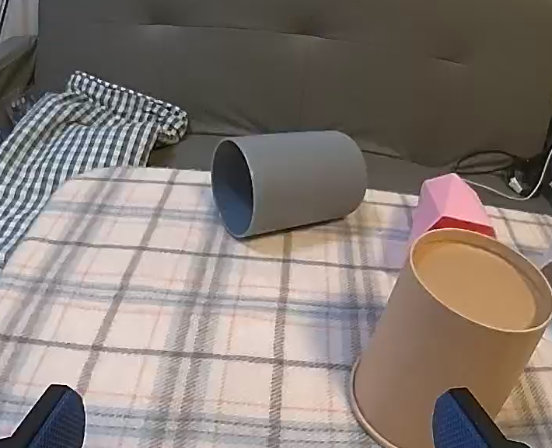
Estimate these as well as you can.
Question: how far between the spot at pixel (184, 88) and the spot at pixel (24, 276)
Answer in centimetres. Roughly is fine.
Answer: 74cm

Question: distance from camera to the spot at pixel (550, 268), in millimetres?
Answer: 287mm

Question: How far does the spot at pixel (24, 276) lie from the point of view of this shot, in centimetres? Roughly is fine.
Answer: 28cm

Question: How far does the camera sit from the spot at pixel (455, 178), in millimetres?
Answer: 360mm

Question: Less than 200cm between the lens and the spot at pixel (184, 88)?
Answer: yes

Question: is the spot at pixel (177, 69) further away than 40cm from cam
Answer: yes

